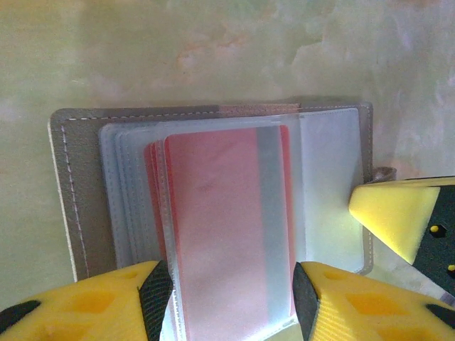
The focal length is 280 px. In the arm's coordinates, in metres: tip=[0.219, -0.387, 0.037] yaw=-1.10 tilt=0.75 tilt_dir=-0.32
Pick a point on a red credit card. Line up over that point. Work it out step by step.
Red credit card: pixel (213, 213)
Going straight down, the gripper lands at: (214, 249)
Error right in the image ≈ 0.000 m
Error up in the image ≈ 0.013 m
Image right, in the arm's axes = (cos(yaw), sin(yaw)) = (cos(-1.10), sin(-1.10)) = (0.454, -0.891)
Image up, in the arm's axes = (-sin(yaw), cos(yaw)) = (0.891, 0.454)
Move = error right * image right + error up * image up = 0.000 * (0.454, -0.891) + 0.013 * (0.891, 0.454) = (0.012, 0.006) m
Target = tip + move = (0.219, -0.387) + (0.012, 0.006) = (0.231, -0.381) m
Distance to move = sqrt(0.012^2 + 0.006^2) = 0.013 m
Lined up before moving (within 0.02 m)? 0.013 < 0.02, so yes
